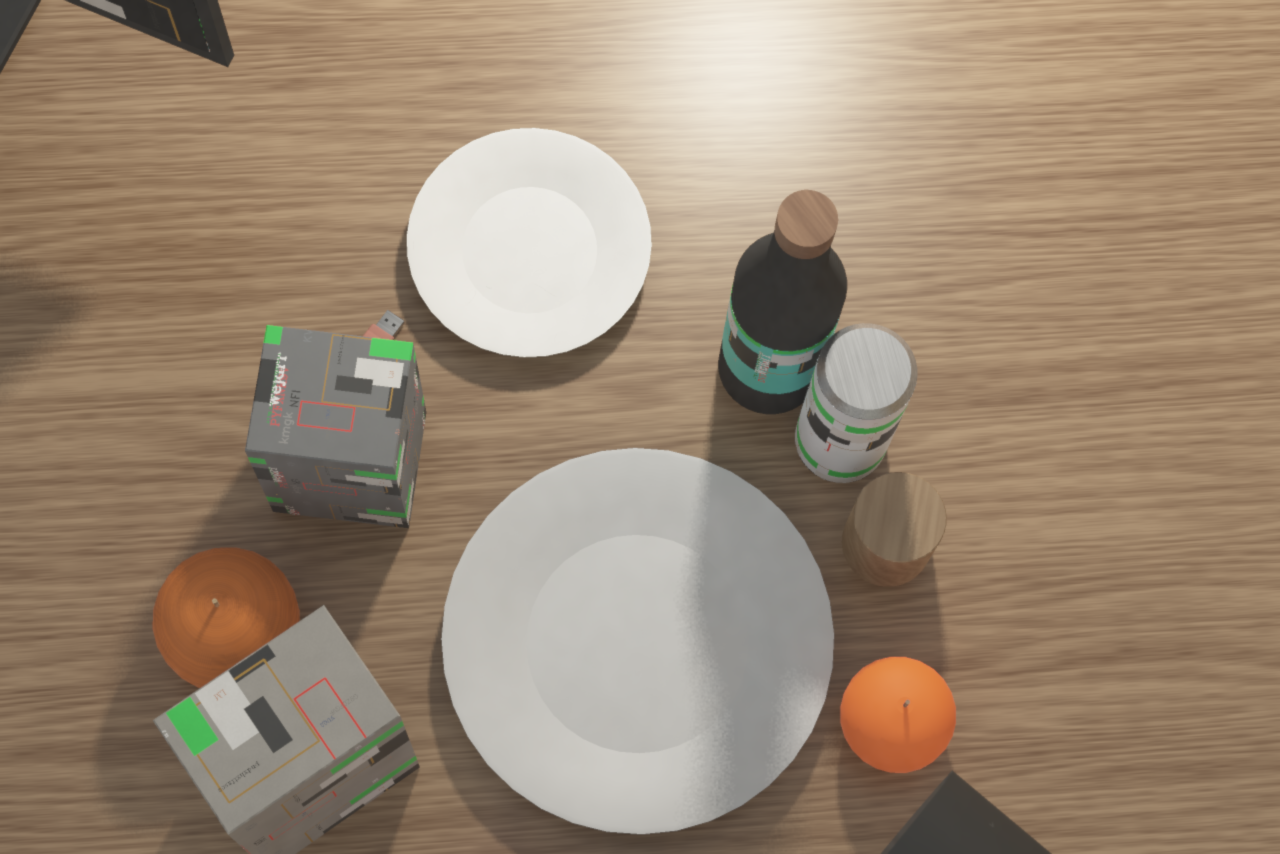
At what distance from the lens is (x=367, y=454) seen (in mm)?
1245

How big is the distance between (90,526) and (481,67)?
0.358 meters

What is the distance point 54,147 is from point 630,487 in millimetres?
400

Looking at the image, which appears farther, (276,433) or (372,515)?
(372,515)

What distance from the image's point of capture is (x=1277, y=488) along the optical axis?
1.386 meters

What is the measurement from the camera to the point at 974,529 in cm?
137.4

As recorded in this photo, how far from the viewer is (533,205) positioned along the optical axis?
1418mm

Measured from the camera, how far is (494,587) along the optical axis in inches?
52.86

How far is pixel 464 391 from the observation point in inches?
54.66

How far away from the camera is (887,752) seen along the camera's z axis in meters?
1.288

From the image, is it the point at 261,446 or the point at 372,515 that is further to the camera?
the point at 372,515

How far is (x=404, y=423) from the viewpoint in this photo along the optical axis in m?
1.269

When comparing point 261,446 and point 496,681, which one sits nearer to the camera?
point 261,446

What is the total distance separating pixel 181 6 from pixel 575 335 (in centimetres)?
29.3

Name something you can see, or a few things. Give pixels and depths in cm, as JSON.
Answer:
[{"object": "box", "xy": [290, 739], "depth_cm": 116.2}, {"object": "bottle", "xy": [783, 307], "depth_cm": 123.9}]

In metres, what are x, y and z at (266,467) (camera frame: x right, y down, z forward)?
(-0.197, 0.021, 1.271)

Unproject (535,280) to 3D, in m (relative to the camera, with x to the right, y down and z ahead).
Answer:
(-0.061, -0.086, 1.405)

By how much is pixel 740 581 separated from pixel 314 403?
26.7 centimetres
